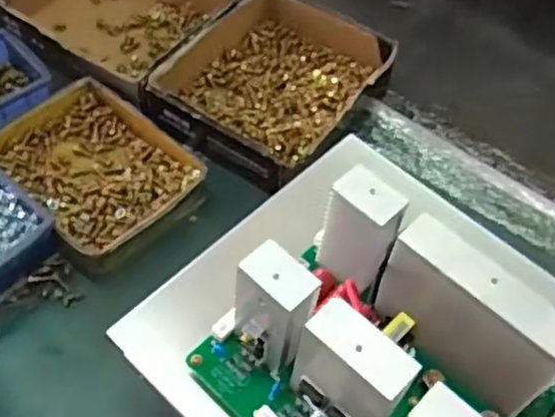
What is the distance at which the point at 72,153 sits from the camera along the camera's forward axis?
0.661 meters

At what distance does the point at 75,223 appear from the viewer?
1.990 feet

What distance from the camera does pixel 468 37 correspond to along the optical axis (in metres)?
0.803

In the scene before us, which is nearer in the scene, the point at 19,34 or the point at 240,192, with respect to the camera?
the point at 240,192

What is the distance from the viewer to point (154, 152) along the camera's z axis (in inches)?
25.68

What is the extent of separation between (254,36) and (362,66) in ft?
0.412

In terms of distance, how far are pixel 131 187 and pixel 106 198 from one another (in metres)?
0.025

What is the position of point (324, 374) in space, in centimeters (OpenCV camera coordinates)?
(2.7, 9.5, 38.7)

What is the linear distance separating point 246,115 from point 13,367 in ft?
1.087

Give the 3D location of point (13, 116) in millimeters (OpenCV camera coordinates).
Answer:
(-257, -89, 657)

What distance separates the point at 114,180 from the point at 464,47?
0.427 meters

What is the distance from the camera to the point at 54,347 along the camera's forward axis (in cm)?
54.0

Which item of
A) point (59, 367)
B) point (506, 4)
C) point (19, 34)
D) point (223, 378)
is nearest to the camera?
point (223, 378)

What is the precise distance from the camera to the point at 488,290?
35.4 cm

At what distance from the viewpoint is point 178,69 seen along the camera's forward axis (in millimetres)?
723

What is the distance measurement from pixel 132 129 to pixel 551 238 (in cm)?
41.0

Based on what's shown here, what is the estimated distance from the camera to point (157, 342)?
0.438 m

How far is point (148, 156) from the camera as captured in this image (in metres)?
0.652

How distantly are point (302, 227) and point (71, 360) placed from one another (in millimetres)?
215

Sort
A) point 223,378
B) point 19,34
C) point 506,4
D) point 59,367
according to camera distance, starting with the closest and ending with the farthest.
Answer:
point 223,378 < point 59,367 < point 19,34 < point 506,4

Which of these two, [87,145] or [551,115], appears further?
[551,115]

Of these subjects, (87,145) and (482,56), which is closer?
(87,145)

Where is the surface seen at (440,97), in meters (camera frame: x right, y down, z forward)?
(0.176, -0.119, 0.749)
